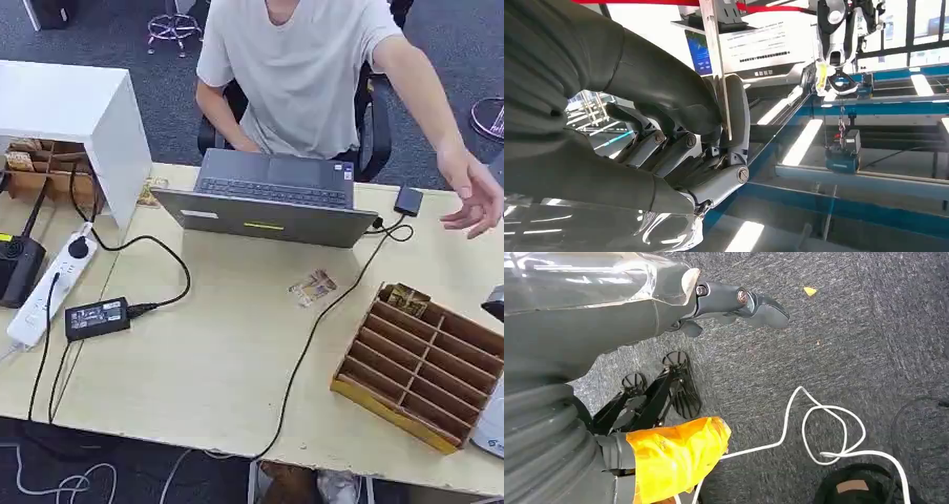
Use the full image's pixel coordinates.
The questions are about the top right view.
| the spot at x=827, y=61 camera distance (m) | 1.784 |
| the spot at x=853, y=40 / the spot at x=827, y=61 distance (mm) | 239 |
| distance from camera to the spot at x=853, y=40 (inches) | 68.3 |
